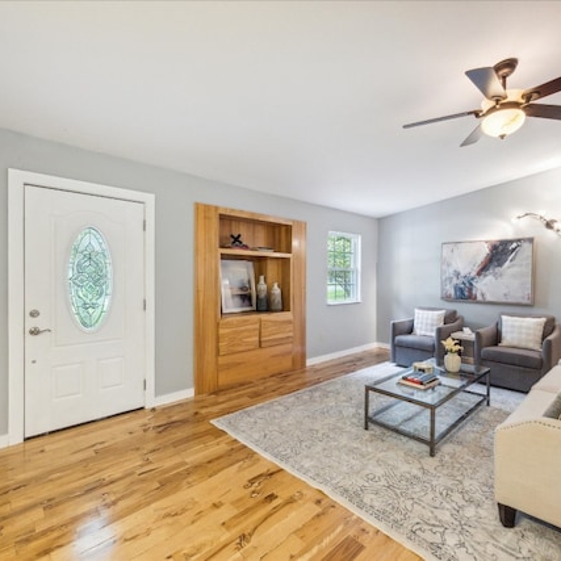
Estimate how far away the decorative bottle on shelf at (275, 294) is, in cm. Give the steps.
Endpoints: (276, 282), (275, 311)
Physical size ≈ 40.5 cm
Size in pixels = √((276 − 275)² + (311 − 282)²) = 29 px
Focal length ≈ 330 px
Distance = focal length × physical size / size in pixels = 330 × 40.5 / 29 = 460.9 cm
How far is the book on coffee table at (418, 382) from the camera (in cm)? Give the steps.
Endpoints: (397, 381), (439, 381)
Physical size ≈ 35.6 cm
Size in pixels = 439 − 397 = 42 px
Distance = focal length × physical size / size in pixels = 330 × 35.6 / 42 = 279.7 cm
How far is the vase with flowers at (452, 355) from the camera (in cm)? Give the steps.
Endpoints: (450, 337), (453, 373)
Physical size ≈ 34.1 cm
Size in pixels = √((453 − 450)² + (373 − 337)²) = 36 px
Distance = focal length × physical size / size in pixels = 330 × 34.1 / 36 = 312.6 cm
